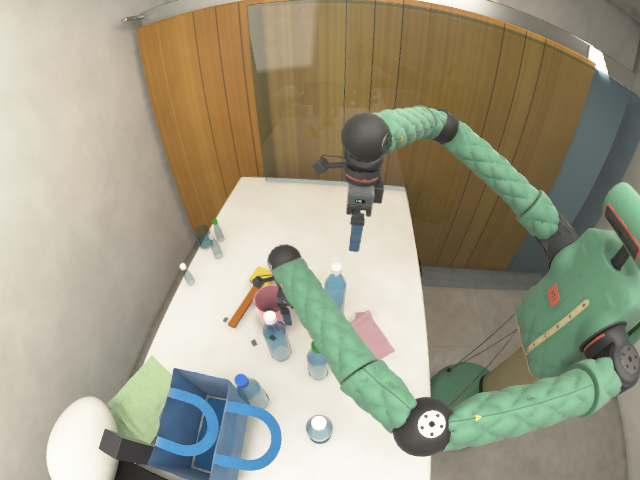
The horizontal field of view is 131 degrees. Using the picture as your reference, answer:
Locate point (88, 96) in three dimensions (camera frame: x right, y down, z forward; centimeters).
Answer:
(-124.9, -77.4, 100.0)

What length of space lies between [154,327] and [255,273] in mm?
1356

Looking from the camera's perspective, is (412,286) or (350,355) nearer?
(350,355)

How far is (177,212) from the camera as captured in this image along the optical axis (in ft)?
6.950

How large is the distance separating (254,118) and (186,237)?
1304 mm

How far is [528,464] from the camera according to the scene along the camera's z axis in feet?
3.296

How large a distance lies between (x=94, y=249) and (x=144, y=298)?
616 mm

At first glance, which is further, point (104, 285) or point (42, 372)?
point (104, 285)

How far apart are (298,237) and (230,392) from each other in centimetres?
78.5

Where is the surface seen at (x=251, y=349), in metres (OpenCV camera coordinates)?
(-0.231, 0.369, 0.875)

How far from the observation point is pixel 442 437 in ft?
1.156

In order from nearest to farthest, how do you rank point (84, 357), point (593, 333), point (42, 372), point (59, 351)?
point (593, 333), point (42, 372), point (59, 351), point (84, 357)

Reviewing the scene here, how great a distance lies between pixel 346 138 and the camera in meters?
0.446

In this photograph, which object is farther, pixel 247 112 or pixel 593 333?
pixel 247 112

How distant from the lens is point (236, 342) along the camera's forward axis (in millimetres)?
891

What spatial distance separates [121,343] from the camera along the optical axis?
1.454m

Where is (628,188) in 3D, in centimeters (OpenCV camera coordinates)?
(72.9, -12.2, 36.0)

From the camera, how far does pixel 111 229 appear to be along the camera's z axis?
1378mm

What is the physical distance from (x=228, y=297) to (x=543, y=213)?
1142 mm

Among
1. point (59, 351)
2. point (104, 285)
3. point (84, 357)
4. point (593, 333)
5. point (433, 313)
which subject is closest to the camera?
point (593, 333)

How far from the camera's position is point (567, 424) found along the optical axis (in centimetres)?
111.3

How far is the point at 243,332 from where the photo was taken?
3.020 ft

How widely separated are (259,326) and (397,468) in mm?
656
